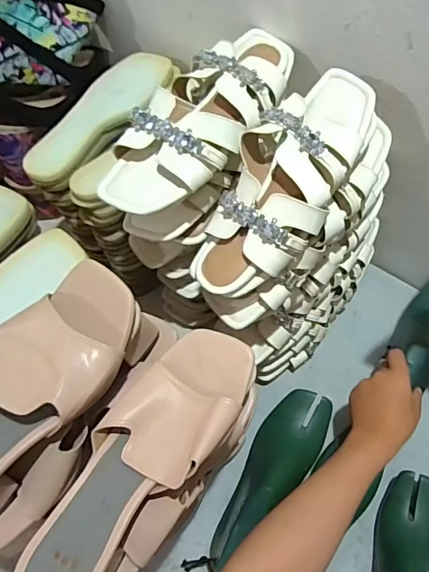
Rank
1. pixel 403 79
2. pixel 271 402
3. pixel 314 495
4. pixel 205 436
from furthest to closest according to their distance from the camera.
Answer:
1. pixel 271 402
2. pixel 403 79
3. pixel 314 495
4. pixel 205 436

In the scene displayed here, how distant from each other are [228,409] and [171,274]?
0.228m

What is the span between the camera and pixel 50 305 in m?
0.394

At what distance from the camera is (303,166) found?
16.22 inches

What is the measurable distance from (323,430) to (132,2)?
60.1 centimetres

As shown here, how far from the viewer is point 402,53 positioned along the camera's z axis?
42.1cm

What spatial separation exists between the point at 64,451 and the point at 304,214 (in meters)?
0.290

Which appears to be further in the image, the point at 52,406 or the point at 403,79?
the point at 403,79

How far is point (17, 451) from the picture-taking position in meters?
0.353

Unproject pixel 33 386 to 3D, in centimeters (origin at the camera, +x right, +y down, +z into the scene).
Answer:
(-13.1, 7.9, 35.5)

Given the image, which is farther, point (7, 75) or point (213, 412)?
point (7, 75)

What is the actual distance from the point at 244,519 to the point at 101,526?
0.612ft

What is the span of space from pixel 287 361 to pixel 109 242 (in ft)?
0.894

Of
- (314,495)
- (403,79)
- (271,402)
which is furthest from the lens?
(271,402)

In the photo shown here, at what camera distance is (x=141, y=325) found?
1.409 feet

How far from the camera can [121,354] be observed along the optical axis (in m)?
0.389

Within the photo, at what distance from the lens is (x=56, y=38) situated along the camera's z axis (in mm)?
644

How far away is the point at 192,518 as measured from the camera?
20.52 inches

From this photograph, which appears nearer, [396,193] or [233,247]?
[233,247]

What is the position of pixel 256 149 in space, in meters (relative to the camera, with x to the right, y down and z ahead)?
(0.045, -0.130, 0.452)

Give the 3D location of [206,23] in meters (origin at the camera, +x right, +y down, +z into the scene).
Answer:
(-0.002, -0.299, 0.561)

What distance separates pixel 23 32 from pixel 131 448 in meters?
0.529

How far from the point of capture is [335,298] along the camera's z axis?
0.564 m
